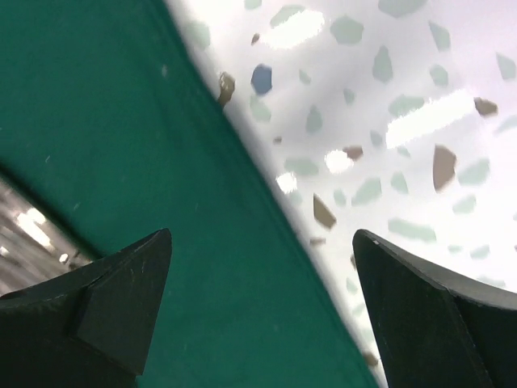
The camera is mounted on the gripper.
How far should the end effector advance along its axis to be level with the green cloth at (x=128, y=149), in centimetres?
Roughly 8cm.
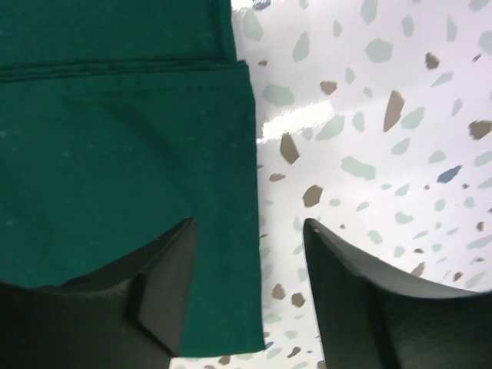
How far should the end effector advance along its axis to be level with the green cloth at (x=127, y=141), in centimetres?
Roughly 6cm.
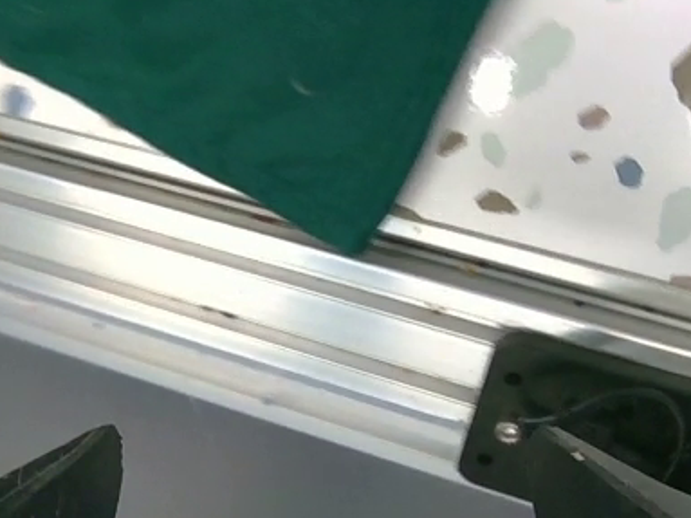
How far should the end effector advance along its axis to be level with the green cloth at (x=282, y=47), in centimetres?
Roughly 14cm.
